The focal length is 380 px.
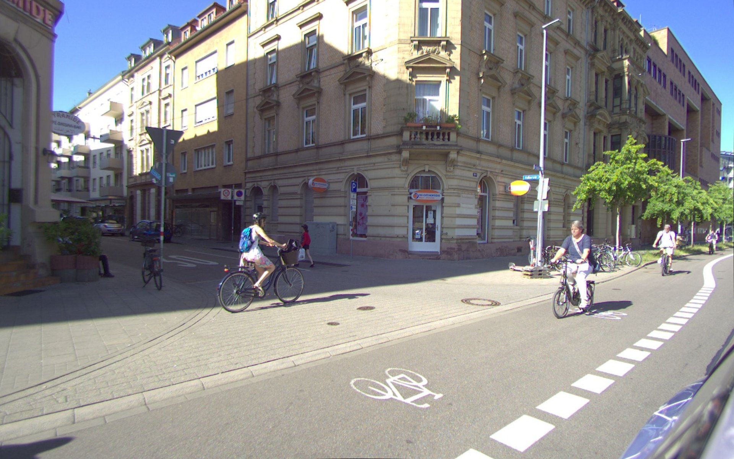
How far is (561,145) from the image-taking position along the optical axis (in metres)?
22.4

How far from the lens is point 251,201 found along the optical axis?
23833 millimetres

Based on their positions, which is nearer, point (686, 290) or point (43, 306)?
point (43, 306)

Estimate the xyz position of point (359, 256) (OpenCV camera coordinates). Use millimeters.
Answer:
(-121, 1311, 16718)

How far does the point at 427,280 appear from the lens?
10634 millimetres

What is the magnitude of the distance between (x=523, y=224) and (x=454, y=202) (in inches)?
238

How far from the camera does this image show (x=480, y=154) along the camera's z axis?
1686 centimetres

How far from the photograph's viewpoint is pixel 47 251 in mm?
8766

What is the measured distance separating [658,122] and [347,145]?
37.9m

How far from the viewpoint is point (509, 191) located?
1865 cm

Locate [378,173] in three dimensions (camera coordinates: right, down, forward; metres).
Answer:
(0.72, -2.22, 16.87)

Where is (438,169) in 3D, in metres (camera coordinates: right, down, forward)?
(3.24, -2.28, 16.15)

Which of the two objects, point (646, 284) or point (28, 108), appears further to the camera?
point (646, 284)

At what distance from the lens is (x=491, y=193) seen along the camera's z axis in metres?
18.3

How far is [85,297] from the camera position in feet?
24.0

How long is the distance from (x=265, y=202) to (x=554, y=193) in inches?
666

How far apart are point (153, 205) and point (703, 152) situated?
212 feet

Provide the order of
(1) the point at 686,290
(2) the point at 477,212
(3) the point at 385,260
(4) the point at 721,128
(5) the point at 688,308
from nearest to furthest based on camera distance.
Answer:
1. (5) the point at 688,308
2. (1) the point at 686,290
3. (3) the point at 385,260
4. (2) the point at 477,212
5. (4) the point at 721,128

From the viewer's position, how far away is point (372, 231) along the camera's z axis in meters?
17.1

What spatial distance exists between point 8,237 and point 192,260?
6.75 meters

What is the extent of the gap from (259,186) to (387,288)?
16350 millimetres

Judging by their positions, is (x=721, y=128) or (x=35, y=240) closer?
(x=35, y=240)

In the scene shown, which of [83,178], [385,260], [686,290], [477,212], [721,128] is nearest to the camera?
[686,290]
